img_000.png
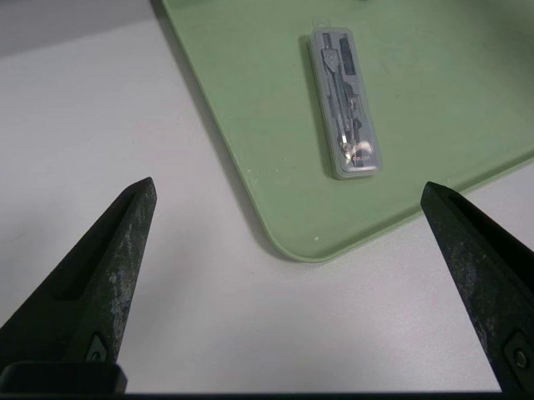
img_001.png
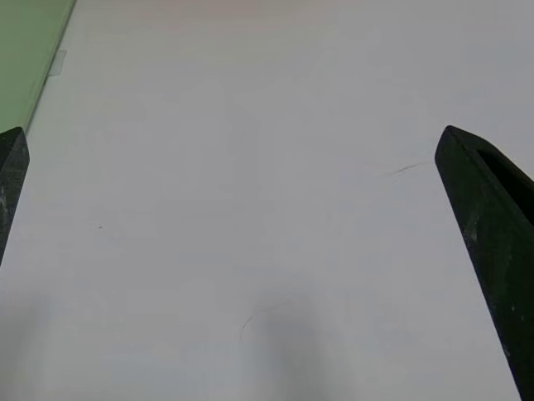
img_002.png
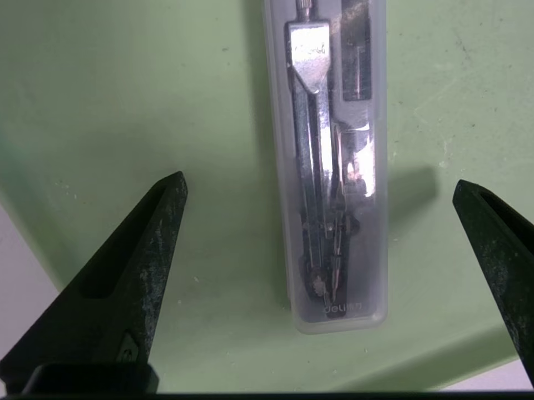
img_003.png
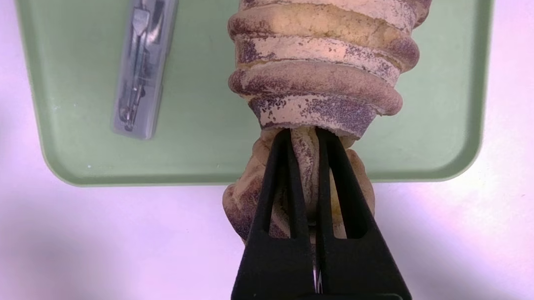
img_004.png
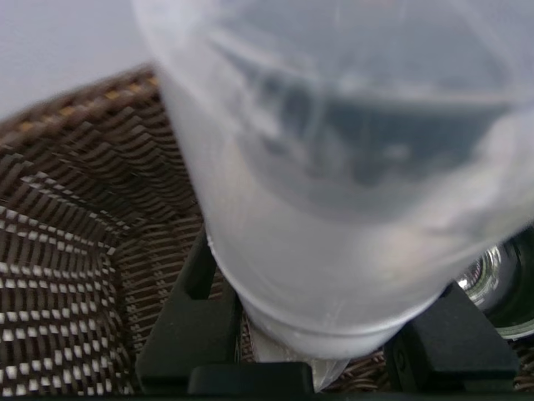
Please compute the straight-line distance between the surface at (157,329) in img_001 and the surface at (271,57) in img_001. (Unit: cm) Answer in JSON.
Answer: {"value_cm": 20.7}
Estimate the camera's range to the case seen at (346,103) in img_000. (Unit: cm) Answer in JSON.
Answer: {"value_cm": 27.5}
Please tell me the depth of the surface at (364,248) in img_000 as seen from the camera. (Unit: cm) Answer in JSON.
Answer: {"value_cm": 26.4}
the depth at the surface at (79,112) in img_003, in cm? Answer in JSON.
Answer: {"value_cm": 29.4}
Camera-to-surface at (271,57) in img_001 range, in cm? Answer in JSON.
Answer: {"value_cm": 34.8}
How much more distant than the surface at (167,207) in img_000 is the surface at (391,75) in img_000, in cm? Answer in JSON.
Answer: {"value_cm": 6.2}
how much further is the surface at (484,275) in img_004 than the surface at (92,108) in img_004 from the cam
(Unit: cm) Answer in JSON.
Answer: {"value_cm": 5.5}
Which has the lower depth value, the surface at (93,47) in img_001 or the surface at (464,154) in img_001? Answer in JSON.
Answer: {"value": "surface at (464,154) in img_001"}
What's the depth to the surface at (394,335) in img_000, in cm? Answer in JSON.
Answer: {"value_cm": 25.2}
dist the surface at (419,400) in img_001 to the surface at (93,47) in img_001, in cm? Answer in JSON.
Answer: {"value_cm": 28.1}
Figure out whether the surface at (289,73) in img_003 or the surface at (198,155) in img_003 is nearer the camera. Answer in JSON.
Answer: {"value": "surface at (289,73) in img_003"}
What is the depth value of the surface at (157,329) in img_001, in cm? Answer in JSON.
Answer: {"value_cm": 20.6}
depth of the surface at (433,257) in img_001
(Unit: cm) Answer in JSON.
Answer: {"value_cm": 24.4}
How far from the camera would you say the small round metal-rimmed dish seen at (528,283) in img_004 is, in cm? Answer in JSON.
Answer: {"value_cm": 19.9}
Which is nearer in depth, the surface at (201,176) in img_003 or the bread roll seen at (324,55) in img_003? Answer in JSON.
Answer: {"value": "bread roll seen at (324,55) in img_003"}
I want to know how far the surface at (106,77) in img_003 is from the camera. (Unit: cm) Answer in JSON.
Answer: {"value_cm": 28.5}
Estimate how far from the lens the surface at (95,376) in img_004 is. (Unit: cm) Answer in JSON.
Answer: {"value_cm": 18.6}
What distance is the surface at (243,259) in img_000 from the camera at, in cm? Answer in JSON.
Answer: {"value_cm": 24.5}
